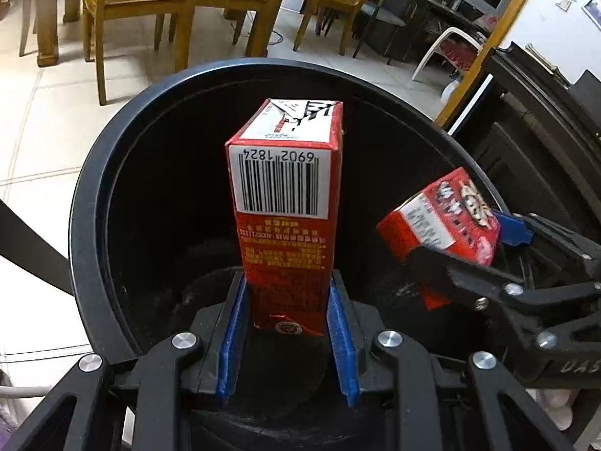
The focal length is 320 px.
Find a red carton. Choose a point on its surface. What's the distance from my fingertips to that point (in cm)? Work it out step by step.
Where the fingertips would meet: at (287, 288), depth ≈ 13.1 cm
Red carton: at (284, 156), depth ≈ 8.3 cm
Forward = object depth - fingertip depth = 8.3 - 13.1 = -4.8 cm
Right of the fingertips ≈ -0.1 cm
Down from the fingertips ≈ -4.8 cm
Total distance = sqrt(forward^2 + right^2 + down^2) = sqrt((-4.8)^2 + (-0.1)^2 + (-4.8)^2) = 6.8 cm
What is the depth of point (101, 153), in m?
0.122
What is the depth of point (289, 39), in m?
2.231
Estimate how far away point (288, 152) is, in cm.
8.2
